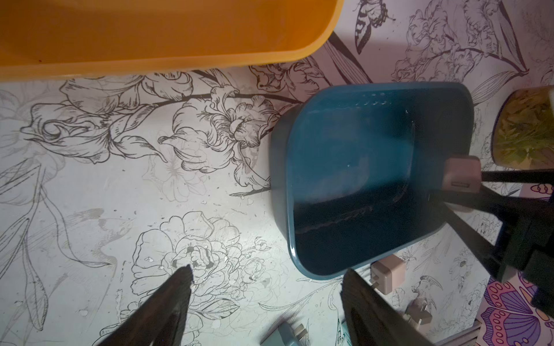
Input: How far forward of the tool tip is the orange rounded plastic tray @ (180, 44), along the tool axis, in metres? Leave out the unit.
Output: 0.124
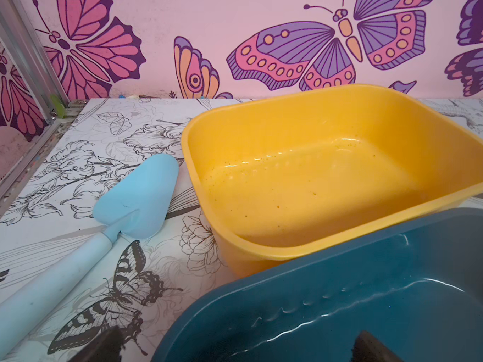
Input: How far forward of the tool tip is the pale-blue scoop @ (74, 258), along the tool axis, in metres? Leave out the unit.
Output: 0.085
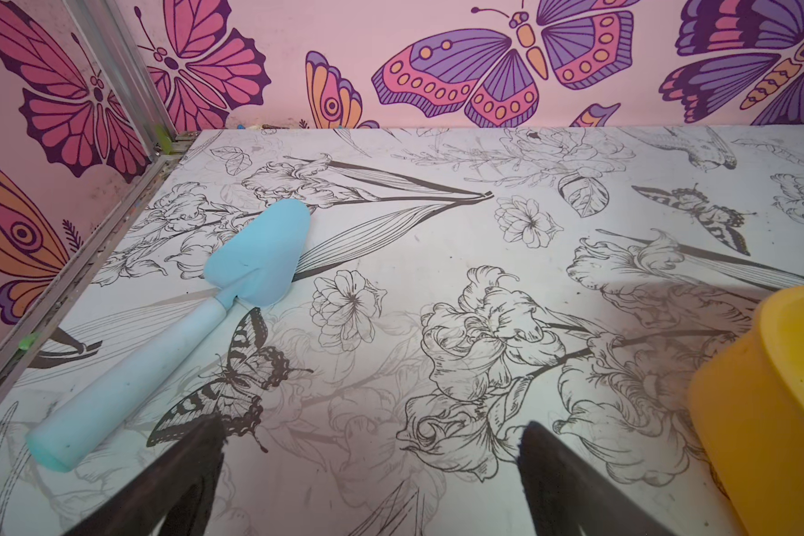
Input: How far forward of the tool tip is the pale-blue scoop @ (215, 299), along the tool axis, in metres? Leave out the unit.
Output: 0.112
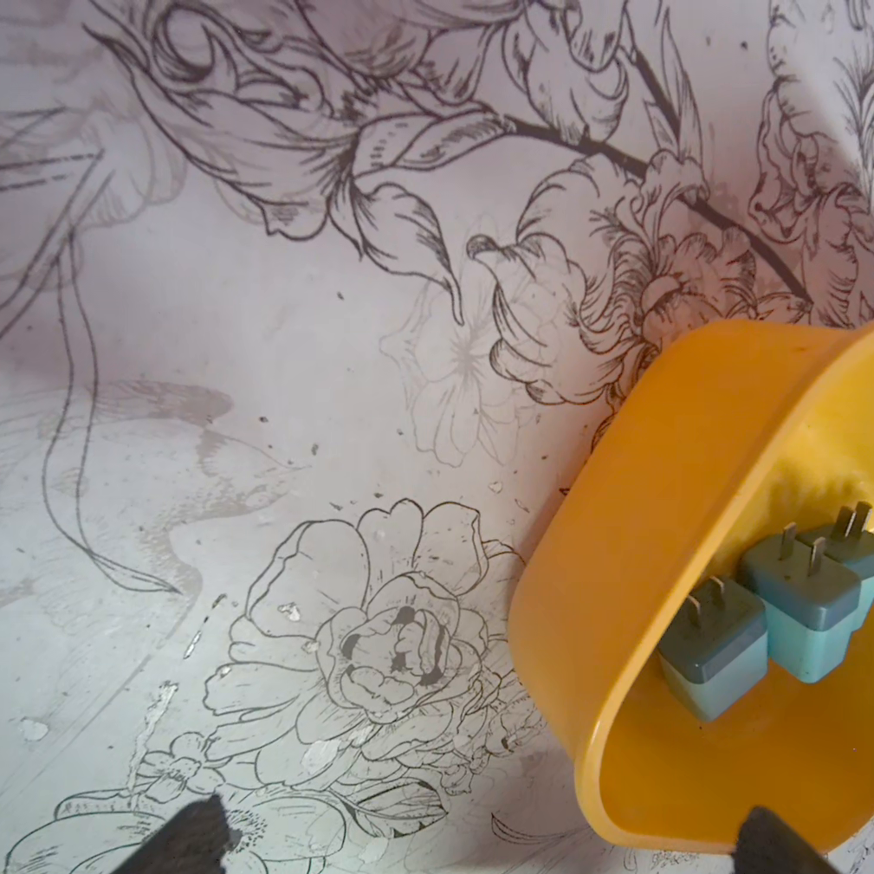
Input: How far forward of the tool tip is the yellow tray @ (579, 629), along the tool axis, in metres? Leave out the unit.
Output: 0.068
